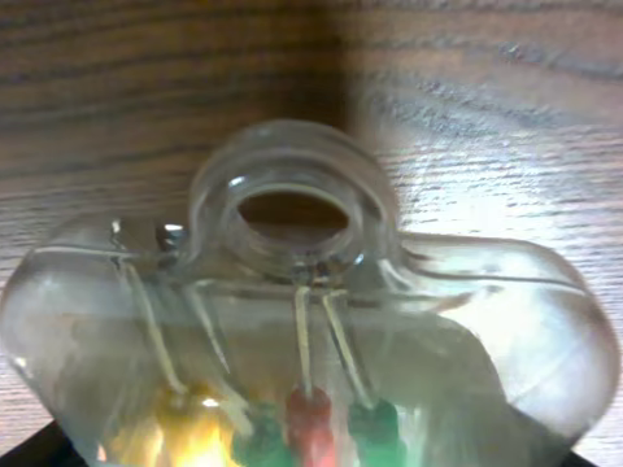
what is distance of the spot at pixel column 148, row 23 to the camera
A) 0.044 m
B) 0.132 m
C) 0.076 m
D) 0.025 m
-> C)
Estimate the camera's range to the spot at pixel column 493, row 78.
A) 0.085 m
B) 0.160 m
-> A)
how far the spot at pixel column 364, row 38 from the spot at pixel column 445, row 152
A) 0.030 m
B) 0.018 m
-> A)
